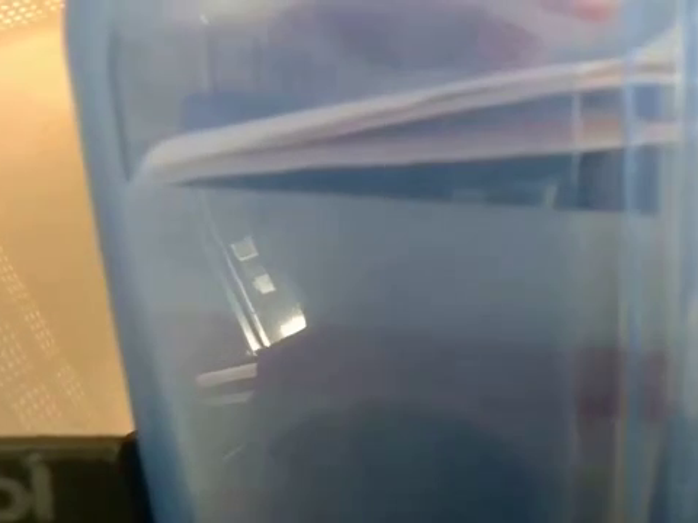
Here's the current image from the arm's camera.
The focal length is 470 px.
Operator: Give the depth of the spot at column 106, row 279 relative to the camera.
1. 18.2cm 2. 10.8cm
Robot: 1
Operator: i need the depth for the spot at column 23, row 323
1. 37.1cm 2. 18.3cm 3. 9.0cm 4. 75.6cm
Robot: 2
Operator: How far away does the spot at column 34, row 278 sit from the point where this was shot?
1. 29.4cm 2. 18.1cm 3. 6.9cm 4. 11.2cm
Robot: 2
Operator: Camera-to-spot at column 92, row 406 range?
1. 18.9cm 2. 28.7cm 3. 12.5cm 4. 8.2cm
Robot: 1
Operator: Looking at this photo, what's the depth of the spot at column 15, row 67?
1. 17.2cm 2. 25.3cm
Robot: 1
